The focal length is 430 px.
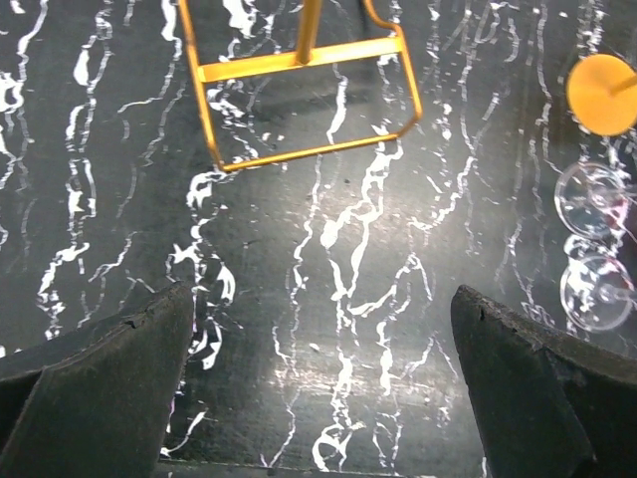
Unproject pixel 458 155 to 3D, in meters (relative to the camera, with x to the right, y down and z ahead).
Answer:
(0.118, -0.070, 0.361)

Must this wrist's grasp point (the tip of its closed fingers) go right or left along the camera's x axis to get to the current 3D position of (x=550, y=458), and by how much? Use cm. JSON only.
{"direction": "right", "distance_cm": 4.4}

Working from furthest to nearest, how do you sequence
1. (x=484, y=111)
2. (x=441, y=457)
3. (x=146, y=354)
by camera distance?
(x=484, y=111), (x=441, y=457), (x=146, y=354)

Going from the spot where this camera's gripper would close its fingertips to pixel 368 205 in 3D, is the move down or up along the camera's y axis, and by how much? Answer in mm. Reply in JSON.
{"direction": "up", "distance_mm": 46}

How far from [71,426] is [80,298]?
0.888ft

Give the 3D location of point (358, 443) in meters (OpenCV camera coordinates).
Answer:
(0.032, 0.162, 0.336)

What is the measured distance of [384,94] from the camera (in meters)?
0.356

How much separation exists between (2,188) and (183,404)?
20.7 centimetres

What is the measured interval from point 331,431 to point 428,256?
0.159m

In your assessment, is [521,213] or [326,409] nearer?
[326,409]

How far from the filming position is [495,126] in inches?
14.42

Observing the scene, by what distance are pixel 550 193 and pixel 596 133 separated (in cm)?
7.2

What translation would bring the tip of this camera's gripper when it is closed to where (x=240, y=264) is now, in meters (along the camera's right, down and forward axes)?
(-0.061, 0.000, 0.184)

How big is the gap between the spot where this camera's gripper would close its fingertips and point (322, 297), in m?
0.192

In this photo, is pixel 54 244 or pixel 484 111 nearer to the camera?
pixel 54 244

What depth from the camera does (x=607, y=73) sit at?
380mm

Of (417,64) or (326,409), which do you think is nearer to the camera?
(326,409)

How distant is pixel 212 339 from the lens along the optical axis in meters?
0.327

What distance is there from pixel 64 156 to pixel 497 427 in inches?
13.24

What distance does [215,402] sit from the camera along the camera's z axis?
325mm

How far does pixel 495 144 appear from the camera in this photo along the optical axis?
1.199 feet

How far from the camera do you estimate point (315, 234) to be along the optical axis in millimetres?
342

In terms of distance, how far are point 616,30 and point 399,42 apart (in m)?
0.237

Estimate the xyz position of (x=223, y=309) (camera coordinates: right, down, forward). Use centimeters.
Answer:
(-7.2, 5.4, 33.0)

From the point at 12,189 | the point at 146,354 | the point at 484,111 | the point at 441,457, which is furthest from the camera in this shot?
the point at 484,111

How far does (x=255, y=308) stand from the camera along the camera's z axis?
0.333 meters

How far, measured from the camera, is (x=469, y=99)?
36.5 centimetres
